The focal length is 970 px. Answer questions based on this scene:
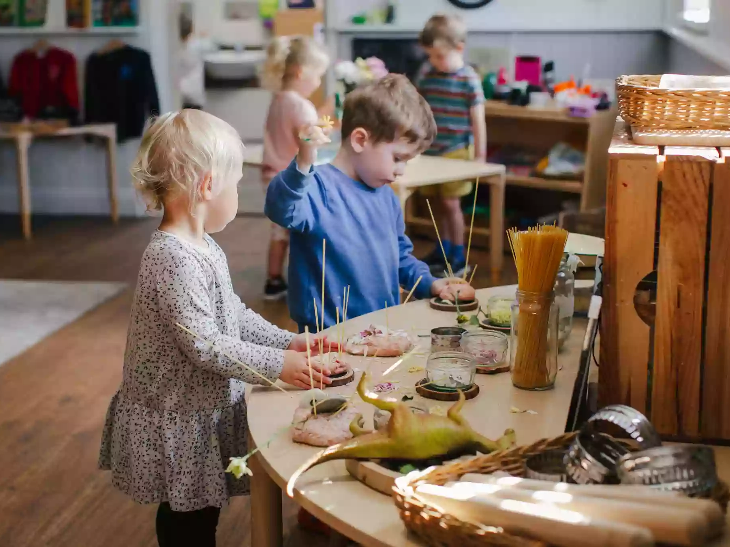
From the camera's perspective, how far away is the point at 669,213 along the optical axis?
140 centimetres

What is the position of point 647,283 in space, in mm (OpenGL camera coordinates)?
(432, -15, -1473)

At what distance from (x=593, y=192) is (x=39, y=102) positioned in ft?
12.1

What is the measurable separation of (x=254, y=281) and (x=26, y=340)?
1270 mm

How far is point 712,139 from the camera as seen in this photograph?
1455mm

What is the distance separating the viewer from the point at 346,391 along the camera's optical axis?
1563 mm

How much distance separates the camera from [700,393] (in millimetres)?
1456

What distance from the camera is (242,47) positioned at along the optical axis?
9.58m

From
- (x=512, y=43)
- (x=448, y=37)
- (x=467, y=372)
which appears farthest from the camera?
(x=512, y=43)

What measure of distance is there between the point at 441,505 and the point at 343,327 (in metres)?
0.81

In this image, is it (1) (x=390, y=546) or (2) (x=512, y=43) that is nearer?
(1) (x=390, y=546)

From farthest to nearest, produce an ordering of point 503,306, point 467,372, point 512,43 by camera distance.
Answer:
point 512,43 → point 503,306 → point 467,372

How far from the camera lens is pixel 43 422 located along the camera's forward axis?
327 cm

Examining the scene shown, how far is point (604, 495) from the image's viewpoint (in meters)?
1.10

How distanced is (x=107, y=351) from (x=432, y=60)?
2.25 m

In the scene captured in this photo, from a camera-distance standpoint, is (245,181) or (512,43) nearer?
(512,43)

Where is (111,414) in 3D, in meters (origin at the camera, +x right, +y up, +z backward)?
(-0.48, -0.26, -1.82)

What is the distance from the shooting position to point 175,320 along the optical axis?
165 cm

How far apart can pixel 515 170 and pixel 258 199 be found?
7.48 feet

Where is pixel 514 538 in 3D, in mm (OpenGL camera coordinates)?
(158, -281, -1024)

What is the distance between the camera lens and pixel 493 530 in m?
1.04

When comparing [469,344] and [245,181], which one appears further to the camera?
[245,181]

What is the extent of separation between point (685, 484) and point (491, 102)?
15.5ft
